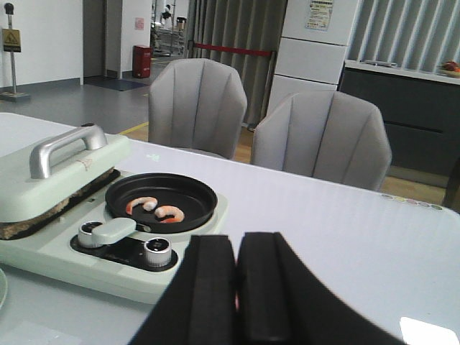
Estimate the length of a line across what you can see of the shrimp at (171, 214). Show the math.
Real size ≈ 4.1 cm
Opposite edges: (154, 214), (183, 214)
Size in pixels = 183 − 154 = 29 px
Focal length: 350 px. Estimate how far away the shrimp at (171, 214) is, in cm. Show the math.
Depth = focal length × real size / size in pixels = 350 × 4.1 / 29 = 49.5 cm
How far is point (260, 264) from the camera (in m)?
0.096
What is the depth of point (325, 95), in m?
1.343
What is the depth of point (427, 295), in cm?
52.3
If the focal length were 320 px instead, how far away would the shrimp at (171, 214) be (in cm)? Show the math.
Depth = focal length × real size / size in pixels = 320 × 4.1 / 29 = 45.2 cm
